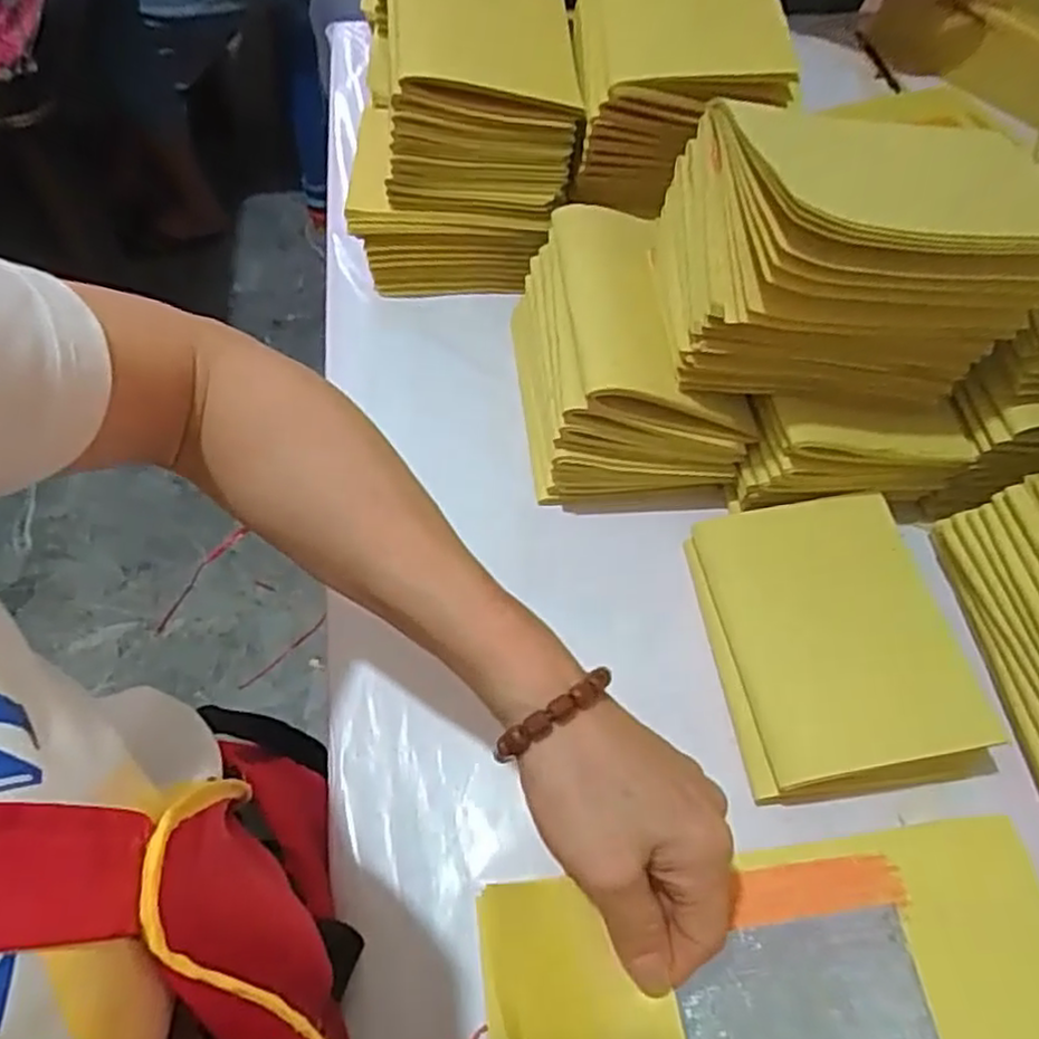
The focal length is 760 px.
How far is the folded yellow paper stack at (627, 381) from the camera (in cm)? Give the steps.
Edges: (606, 208), (606, 500)
Real size ≈ 18.9 cm
Size in the image = 500 − 208 = 292 px
Distance = focal length × real size / size in the image = 760 × 18.9 / 292 = 49.2 cm
